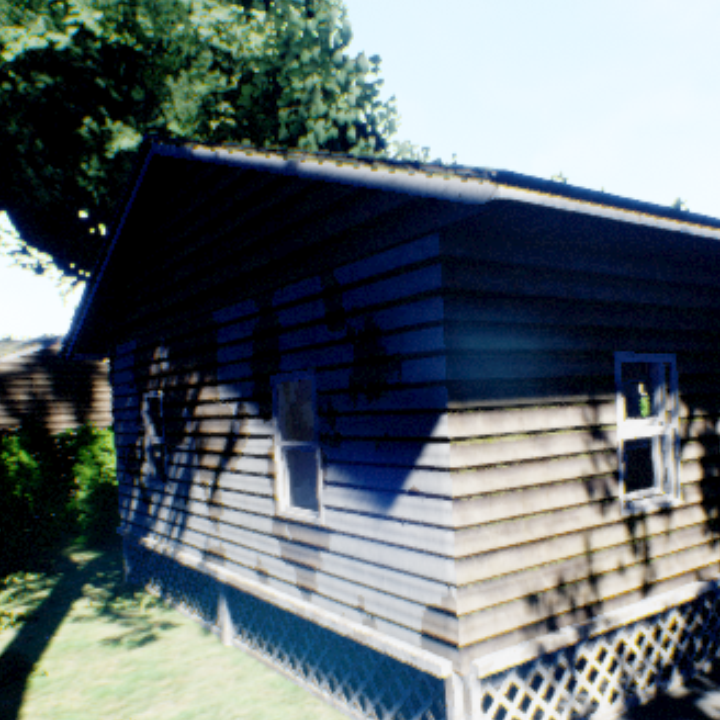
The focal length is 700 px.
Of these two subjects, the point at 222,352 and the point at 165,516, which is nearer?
the point at 222,352

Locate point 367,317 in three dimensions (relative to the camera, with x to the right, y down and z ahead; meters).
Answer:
(0.10, -0.36, 6.41)

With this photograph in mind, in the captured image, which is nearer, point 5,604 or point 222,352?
point 222,352

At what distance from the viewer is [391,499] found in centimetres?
610

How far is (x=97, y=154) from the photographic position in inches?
937

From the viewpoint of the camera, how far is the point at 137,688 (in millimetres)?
8215

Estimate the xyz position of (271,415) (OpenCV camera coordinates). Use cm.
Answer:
(-98, 67, 814)

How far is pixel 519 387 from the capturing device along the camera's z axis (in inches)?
231

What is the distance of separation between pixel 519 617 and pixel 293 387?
10.7m

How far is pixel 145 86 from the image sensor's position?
85.4ft

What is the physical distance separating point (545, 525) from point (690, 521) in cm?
227

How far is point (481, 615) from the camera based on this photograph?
5.46 metres

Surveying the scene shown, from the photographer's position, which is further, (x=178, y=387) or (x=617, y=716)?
(x=178, y=387)

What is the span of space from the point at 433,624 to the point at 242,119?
25135 millimetres

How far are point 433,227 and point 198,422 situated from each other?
568cm

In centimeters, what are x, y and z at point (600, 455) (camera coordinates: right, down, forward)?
(228, 91, 637)

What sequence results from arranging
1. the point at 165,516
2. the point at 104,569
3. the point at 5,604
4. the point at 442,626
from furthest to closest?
the point at 104,569, the point at 5,604, the point at 165,516, the point at 442,626

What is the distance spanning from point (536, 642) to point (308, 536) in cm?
276

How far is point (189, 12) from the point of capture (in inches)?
1211

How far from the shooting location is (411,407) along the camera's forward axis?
584cm

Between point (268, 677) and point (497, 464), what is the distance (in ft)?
14.6

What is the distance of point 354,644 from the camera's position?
6847mm

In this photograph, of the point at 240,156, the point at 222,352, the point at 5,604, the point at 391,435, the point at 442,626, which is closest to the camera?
the point at 442,626
